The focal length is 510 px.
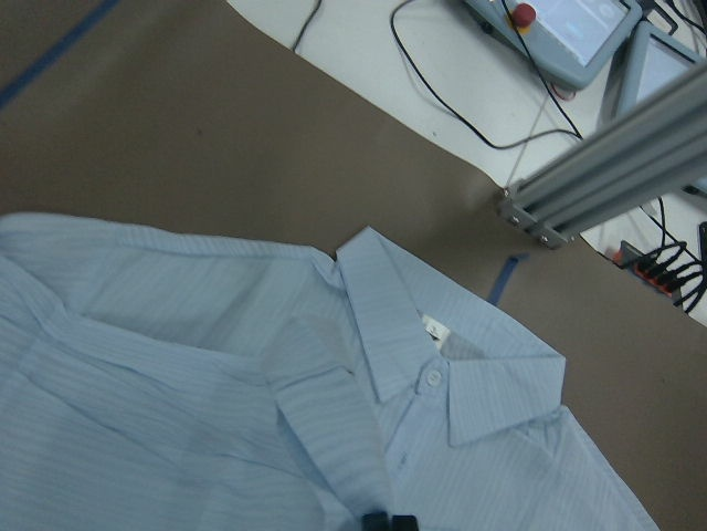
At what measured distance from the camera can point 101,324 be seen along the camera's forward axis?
334 mm

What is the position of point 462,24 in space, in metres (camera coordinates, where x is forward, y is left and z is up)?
(0.671, -0.142, 0.318)

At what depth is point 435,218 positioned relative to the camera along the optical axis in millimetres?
440

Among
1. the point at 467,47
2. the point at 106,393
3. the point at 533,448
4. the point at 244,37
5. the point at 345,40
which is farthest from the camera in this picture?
the point at 467,47

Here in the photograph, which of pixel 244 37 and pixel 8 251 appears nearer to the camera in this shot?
pixel 8 251

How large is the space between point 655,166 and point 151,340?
0.353 meters

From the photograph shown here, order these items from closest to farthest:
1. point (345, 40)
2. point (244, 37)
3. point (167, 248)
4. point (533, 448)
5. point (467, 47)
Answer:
point (167, 248) → point (533, 448) → point (244, 37) → point (345, 40) → point (467, 47)

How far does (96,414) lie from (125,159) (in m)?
0.177

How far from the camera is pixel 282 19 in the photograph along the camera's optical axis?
0.580m

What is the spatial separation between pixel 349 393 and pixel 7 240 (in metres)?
0.258

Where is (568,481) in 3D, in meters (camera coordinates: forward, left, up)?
(0.407, -0.170, -0.169)

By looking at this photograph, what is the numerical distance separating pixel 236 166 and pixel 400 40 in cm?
34.0

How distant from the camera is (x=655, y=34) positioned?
0.744 m

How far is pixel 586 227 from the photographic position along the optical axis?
420 mm

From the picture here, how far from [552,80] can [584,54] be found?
0.059 m

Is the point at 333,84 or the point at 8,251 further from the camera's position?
the point at 333,84

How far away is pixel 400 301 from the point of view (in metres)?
0.402

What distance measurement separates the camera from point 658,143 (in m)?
0.325

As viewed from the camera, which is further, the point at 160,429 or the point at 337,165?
the point at 337,165

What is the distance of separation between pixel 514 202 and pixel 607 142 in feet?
0.332

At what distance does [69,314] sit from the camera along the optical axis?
1.079 feet

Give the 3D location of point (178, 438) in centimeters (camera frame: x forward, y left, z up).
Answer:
(32.8, 11.2, -10.9)

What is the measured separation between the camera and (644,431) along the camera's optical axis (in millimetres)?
446
